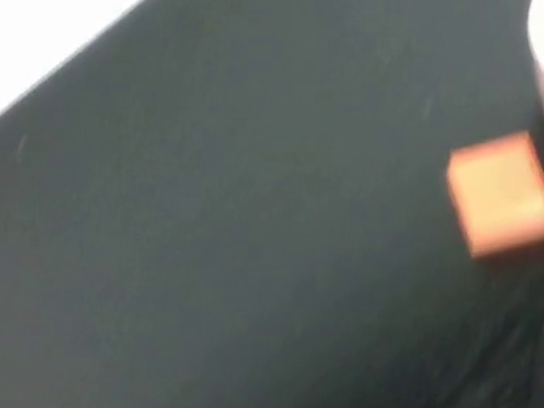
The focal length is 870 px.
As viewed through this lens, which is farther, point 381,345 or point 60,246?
point 60,246

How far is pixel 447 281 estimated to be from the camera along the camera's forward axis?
16.92 inches

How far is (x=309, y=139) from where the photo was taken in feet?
1.561

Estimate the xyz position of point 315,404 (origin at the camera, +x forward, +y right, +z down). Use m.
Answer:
(0.422, 0.021, 0.096)

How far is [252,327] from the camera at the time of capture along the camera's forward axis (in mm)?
444

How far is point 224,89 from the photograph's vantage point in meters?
0.500

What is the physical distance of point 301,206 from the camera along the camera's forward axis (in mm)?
462

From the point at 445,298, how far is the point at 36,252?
22.5cm

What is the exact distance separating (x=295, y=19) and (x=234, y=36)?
0.038m

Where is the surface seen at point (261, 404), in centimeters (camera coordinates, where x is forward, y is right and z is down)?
(42.8, -0.5, 9.7)

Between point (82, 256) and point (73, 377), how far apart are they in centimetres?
6.5

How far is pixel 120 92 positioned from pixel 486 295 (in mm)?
241

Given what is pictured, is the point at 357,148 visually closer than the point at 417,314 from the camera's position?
No

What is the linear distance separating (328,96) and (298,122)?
0.022 meters

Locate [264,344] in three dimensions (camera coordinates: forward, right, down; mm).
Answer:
(439, -4, 70)

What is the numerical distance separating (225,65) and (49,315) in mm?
172

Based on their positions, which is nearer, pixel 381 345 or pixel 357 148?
pixel 381 345

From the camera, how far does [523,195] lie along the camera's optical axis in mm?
397

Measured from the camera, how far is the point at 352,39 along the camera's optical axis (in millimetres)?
494

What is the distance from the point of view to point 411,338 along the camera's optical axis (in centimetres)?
42.3

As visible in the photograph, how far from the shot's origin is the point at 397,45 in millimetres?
486
